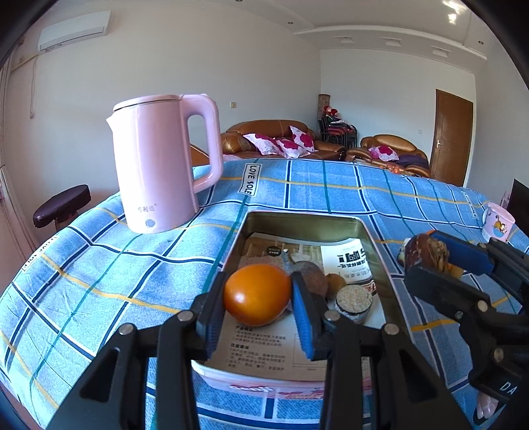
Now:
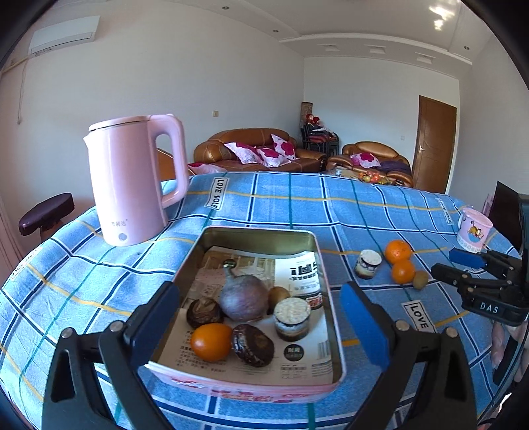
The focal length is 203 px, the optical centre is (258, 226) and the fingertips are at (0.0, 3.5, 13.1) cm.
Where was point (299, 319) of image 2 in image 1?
[363, 307]
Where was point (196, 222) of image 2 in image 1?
[231, 208]
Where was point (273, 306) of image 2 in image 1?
[334, 294]
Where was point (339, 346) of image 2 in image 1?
[409, 333]
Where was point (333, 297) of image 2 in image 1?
[395, 284]
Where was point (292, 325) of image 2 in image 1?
[357, 313]
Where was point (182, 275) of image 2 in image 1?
[229, 262]
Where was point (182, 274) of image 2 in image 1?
[229, 261]
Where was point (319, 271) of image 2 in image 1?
[368, 258]
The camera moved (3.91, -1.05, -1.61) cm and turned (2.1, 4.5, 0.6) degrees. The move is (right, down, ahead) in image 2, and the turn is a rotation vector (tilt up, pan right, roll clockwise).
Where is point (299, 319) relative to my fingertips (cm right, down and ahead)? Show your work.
Match in image 1: (363, 307)
Lens distortion: too large to triangulate
Depth ≈ 15.8 cm
Right of the camera ≈ 3.5 cm
Down from the camera ≈ 8.0 cm
Offset = (right, down, depth) - fingertips = (3.5, 8.0, 15.8) - (0.0, 3.5, 13.1) = (3.5, 4.5, 2.7) cm
Between the fingers? no
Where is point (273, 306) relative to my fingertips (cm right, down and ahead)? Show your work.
Match in image 1: (334, 294)
Lens distortion: too large to triangulate
Depth ≈ 19.0 cm
Right of the camera ≈ 1.5 cm
Down from the camera ≈ 8.0 cm
Offset = (right, down, depth) - fingertips = (1.5, 8.0, 19.0) - (0.0, 3.5, 13.1) = (1.5, 4.5, 5.9) cm
Between the fingers? no
